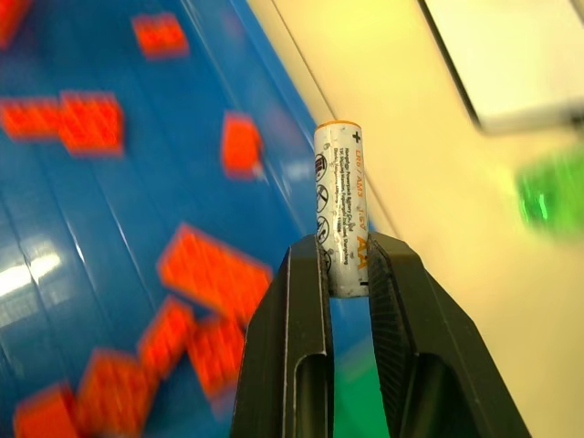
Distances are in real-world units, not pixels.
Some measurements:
| direct distance the point at (462, 97)–the point at (247, 109) | 21.0 centimeters |
| the point at (43, 119) depth from viewpoint | 21.5 centimeters |
| point-to-point distance the point at (15, 386)–the point at (164, 18) | 25.4 centimeters |
| distance from camera to the point at (15, 386) | 17.5 centimeters |
| the point at (462, 97) depth | 33.2 centimeters |
| the point at (520, 236) vs the point at (247, 109) nearer | the point at (247, 109) |
| dist the point at (177, 333) to the point at (520, 236) | 28.1 centimeters |
| the point at (164, 18) camera depth | 26.7 centimeters |
